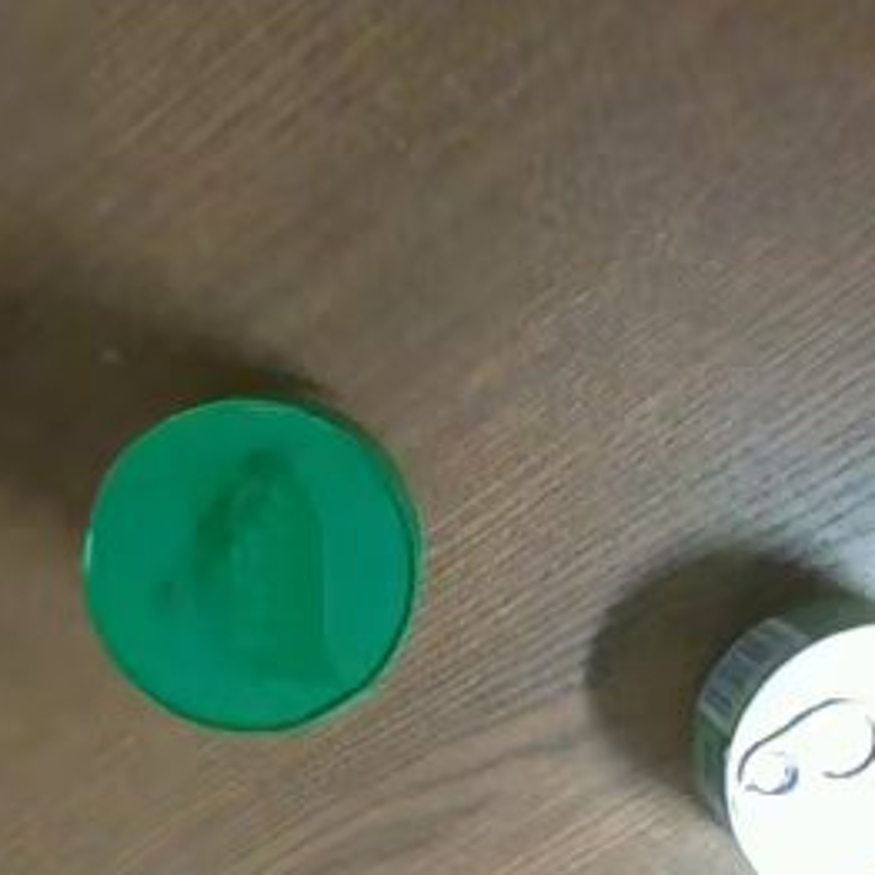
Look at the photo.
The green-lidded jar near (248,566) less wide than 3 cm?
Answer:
No
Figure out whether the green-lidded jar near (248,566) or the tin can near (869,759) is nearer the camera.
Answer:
The green-lidded jar
